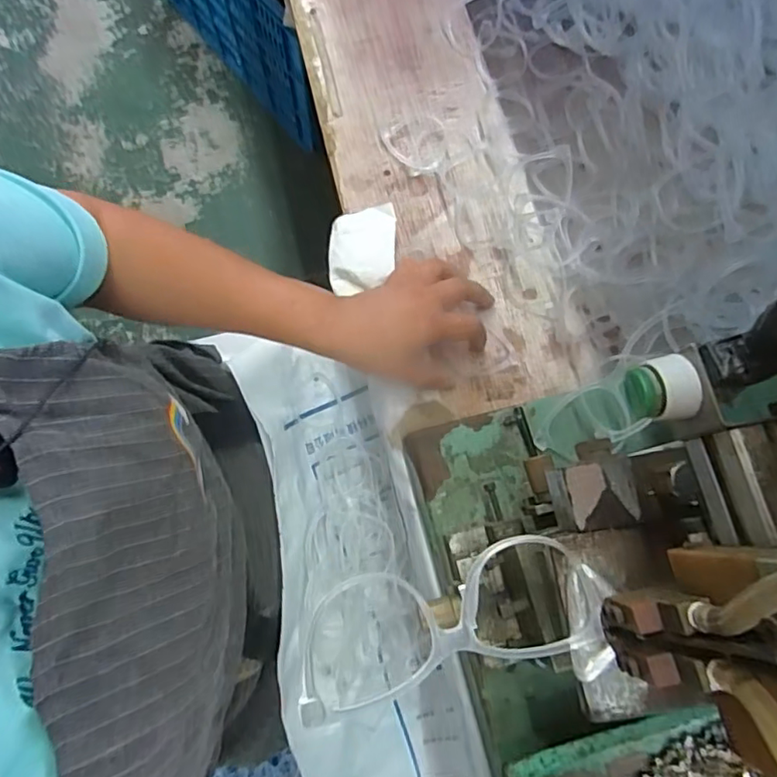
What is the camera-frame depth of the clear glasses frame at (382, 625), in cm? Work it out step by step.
Edge pixels: (302, 647), (605, 599)
Physical size across the line of sight ≈ 13.5 cm
Size in the image = √((605 - 302)² + (647 - 599)²) = 307 px
Focal length ≈ 570 px
Distance from the camera = focal length × physical size / size in the image = 570 × 13.5 / 307 = 25.1 cm
